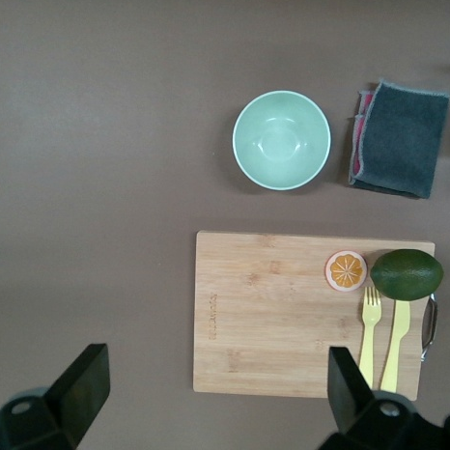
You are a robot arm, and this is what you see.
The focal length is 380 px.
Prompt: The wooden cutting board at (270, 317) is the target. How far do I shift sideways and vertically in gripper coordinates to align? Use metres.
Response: Move the gripper 0.048 metres right and 0.120 metres down.

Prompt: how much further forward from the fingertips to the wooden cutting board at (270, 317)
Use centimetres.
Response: 35.4 centimetres or so.

